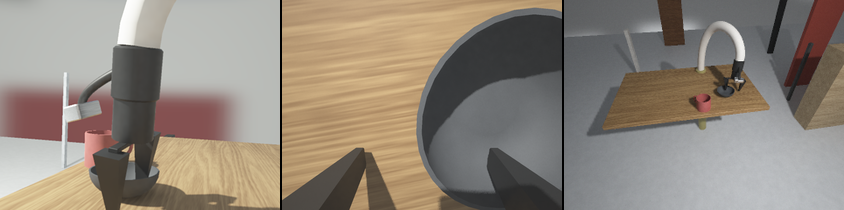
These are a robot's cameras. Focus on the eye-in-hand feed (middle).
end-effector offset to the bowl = right 5.3 cm, up 3.4 cm and forward 1.8 cm
